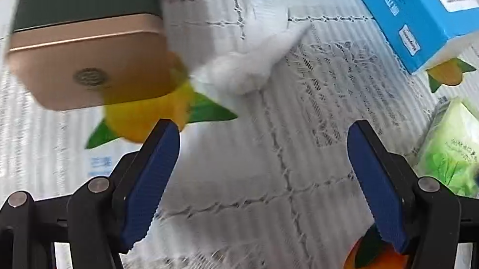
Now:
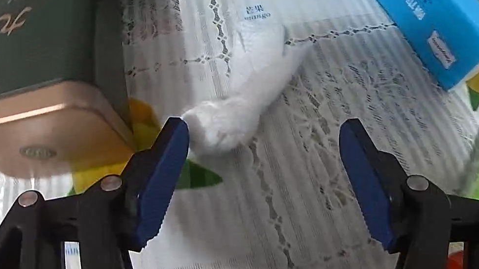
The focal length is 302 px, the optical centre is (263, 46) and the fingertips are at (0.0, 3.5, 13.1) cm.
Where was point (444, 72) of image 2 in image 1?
[410, 57]
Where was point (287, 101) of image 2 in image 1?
[288, 63]
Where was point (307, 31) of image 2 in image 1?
[305, 13]
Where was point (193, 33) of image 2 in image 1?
[214, 2]
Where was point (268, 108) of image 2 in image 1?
[274, 66]
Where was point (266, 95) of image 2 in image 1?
[273, 56]
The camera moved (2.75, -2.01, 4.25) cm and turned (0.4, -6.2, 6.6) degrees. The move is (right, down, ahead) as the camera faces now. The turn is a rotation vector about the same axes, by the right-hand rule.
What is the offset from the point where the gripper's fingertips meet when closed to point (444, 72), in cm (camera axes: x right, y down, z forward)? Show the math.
Match in image 1: (410, 57)
Lens distortion: too large to triangulate
Depth ~ 16.1 cm
Right of the camera ~ 11.1 cm
Down from the camera ~ 1.6 cm
From the fingertips = (right, down, depth) - fingertips = (11.1, 1.6, 16.1) - (0.0, 3.5, 13.1) = (11.1, -1.9, 3.0) cm
Between the fingers? no
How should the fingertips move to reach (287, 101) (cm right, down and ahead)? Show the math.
Match in image 1: (288, 63)
Lens distortion: small
Without the rotation = (288, 63) rotated by (-0.4, 6.2, -6.6) degrees = (323, 60)
Disparity in y = 60 - 101 = -41 px
Pixels from centre = 60 - 46 = 14 px
Depth = (focal length * move down - pixels from centre * move ahead) / disparity = (302 * (-2.01) - 14 * 4.25) / (-41) = (-607.02 - 59.5) / (-41) = -666.52 / (-41) = 16.3 cm
Right of the camera = (x - centre x) * depth / focal length = (287 - 263) * 16.3 / 302 = 1.3 cm
Down from the camera = (y - centre y) * depth / focal length = (101 - 46) * 16.3 / 302 = 3.0 cm
From the fingertips = (right, down, depth) - fingertips = (1.3, 3.0, 16.3) - (0.0, 3.5, 13.1) = (1.3, -0.5, 3.2) cm
Between the fingers? no
